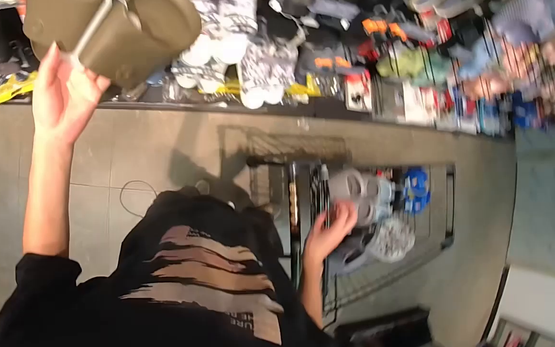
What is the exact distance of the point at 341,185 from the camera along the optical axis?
1105 millimetres

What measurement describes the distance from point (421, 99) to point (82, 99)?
1.832 metres

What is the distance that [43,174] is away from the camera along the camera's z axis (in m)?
0.297

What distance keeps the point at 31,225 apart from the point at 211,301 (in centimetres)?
28.3

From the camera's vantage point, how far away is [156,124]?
4.720 ft

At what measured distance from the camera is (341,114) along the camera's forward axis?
1.638 m

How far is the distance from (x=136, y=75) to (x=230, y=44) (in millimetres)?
415

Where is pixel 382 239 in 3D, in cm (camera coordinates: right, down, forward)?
(44.2, 27.3, 113.8)

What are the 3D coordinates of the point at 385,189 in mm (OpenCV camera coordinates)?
(447, 72, 1151)

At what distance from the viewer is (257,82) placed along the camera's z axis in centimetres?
96.8

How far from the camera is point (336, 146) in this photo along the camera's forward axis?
177.2cm

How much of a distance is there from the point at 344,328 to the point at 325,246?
163.7cm

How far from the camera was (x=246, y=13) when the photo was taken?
602 millimetres

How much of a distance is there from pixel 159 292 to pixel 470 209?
2.679m

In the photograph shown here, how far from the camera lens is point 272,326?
28.7cm

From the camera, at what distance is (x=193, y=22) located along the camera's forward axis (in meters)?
0.284

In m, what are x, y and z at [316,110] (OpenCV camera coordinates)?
(0.219, -0.336, 1.583)

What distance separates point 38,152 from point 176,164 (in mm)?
1235
